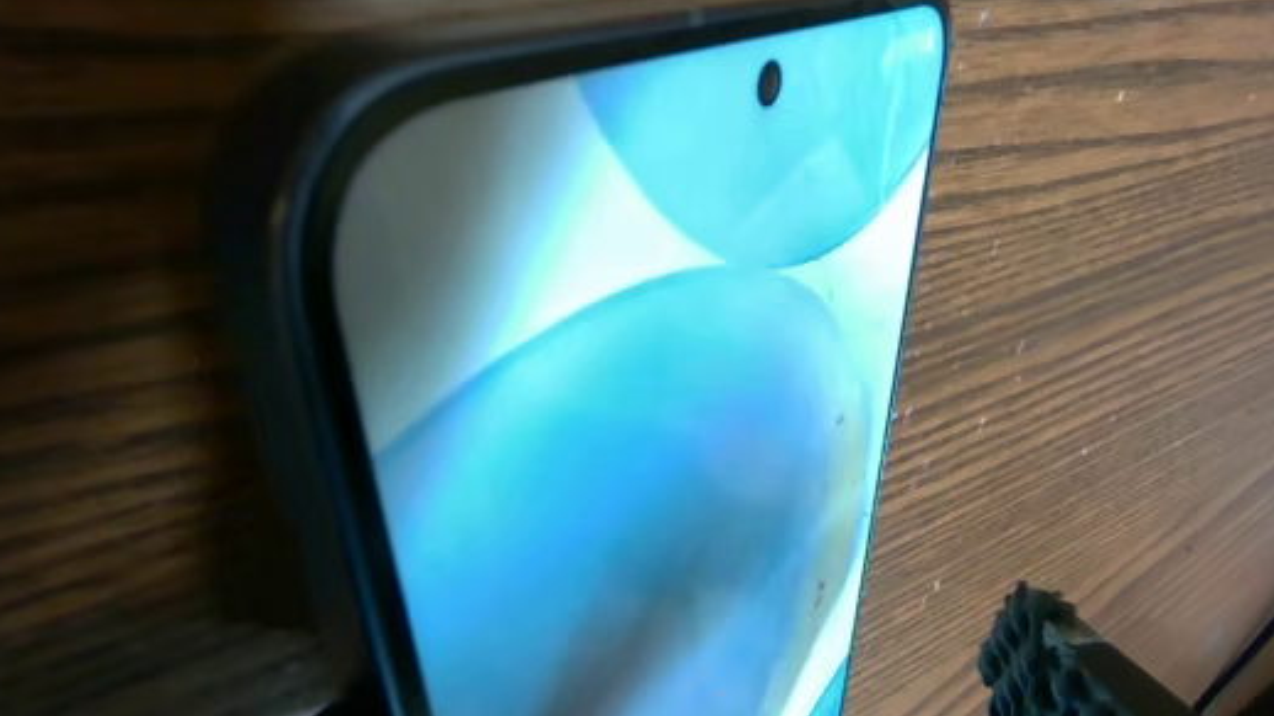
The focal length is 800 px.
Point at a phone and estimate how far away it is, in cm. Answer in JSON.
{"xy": [569, 227], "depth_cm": 6.1}
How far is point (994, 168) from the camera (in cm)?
10.9
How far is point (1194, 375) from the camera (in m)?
0.18
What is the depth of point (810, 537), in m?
0.10
